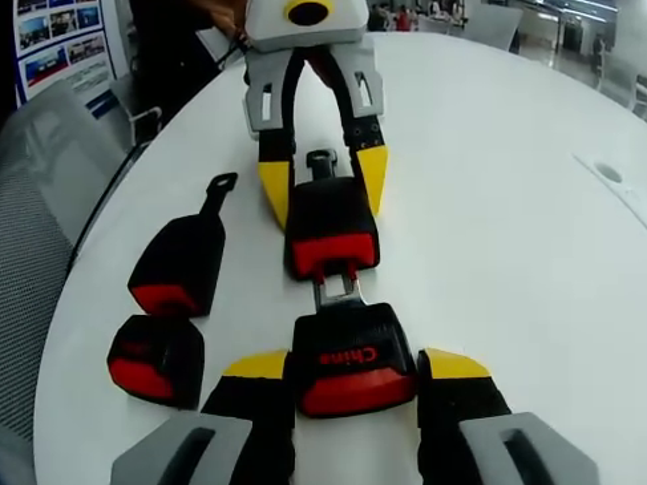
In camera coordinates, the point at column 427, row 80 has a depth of 44.0 centimeters.
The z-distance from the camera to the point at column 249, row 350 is 14.1 centimeters.
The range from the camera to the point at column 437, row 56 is 64.0 centimeters.
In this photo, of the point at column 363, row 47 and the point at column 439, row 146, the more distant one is the point at column 439, row 146.
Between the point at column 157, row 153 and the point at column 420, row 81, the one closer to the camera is the point at column 157, row 153.
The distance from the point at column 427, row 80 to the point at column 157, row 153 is 49.0 centimeters.
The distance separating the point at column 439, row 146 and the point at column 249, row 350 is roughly 25.1 centimeters.
